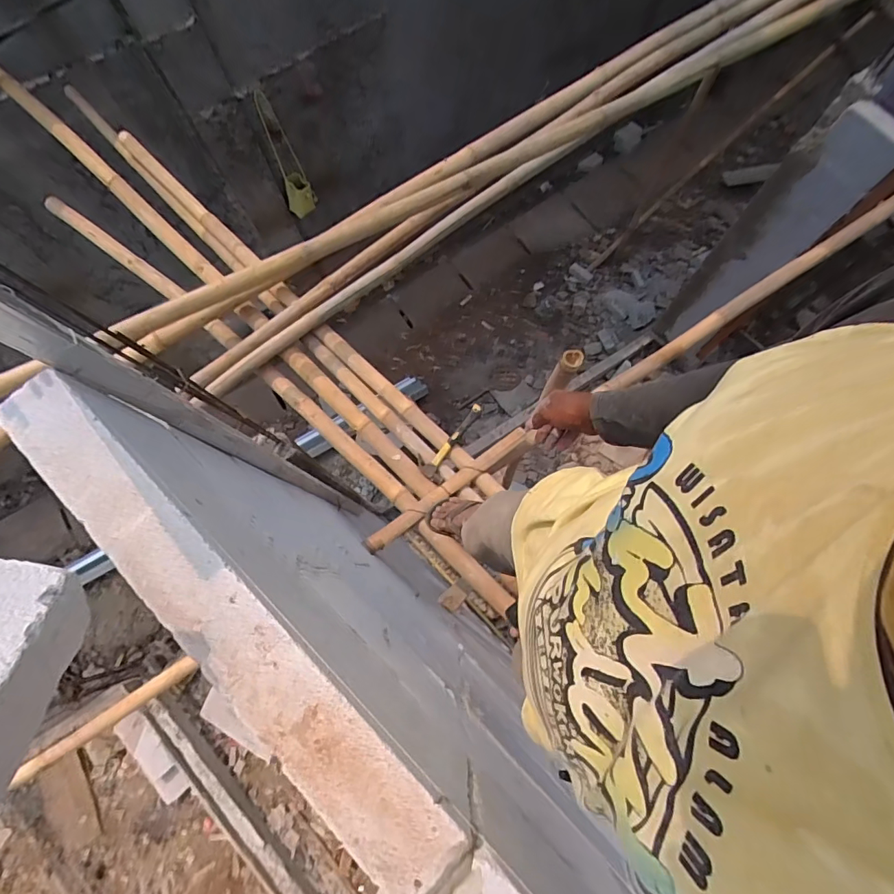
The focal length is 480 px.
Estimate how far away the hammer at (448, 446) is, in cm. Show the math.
Edge pixels: (475, 403), (429, 479)
Actual size across the line of sight: about 26.2 cm
Apparent size = sqrt((475 - 429)^2 + (479 - 403)^2) = 89 px
Distance from the camera = focal length * actual size / apparent size = 480 * 26.2 / 89 = 141.3 cm
